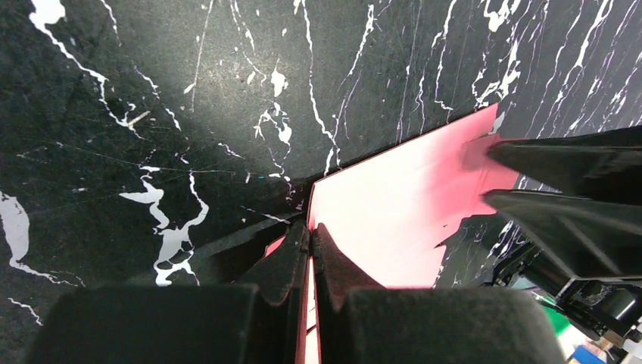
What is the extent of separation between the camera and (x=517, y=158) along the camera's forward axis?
7.68 inches

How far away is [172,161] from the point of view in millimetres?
114

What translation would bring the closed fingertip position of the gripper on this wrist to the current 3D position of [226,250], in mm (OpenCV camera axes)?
(-39, 13, 2)

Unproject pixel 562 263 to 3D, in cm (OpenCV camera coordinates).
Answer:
(14.5, 4.6, 19.0)

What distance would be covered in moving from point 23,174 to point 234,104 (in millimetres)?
65

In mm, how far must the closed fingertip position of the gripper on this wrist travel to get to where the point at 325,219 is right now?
27

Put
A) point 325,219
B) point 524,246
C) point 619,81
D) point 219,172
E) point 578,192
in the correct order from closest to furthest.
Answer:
1. point 219,172
2. point 325,219
3. point 578,192
4. point 619,81
5. point 524,246

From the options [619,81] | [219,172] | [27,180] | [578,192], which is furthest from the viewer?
[619,81]

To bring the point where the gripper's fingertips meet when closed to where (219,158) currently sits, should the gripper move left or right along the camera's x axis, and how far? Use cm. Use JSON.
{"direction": "left", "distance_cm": 3.4}

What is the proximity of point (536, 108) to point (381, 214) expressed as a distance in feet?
0.542

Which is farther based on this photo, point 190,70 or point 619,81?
point 619,81

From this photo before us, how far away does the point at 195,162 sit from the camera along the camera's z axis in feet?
0.392

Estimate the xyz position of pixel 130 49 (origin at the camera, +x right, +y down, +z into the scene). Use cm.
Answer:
(-5.2, -3.8, 9.1)

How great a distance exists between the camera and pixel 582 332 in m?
0.429

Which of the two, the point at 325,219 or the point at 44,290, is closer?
the point at 44,290

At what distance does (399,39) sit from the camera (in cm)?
14.3

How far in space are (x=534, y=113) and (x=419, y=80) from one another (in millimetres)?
157

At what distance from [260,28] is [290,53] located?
0.015 meters

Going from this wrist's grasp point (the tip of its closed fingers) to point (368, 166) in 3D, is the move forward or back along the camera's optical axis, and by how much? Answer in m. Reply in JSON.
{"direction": "forward", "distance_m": 0.023}

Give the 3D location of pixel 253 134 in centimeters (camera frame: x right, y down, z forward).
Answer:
(-2.4, -2.0, 12.7)

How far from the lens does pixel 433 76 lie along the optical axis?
169mm

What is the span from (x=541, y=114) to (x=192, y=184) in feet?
0.926

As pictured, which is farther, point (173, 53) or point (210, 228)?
point (210, 228)

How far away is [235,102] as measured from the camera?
0.116m

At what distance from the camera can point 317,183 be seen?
0.158 m

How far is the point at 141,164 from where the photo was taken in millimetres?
109

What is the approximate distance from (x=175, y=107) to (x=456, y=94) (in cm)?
15.3
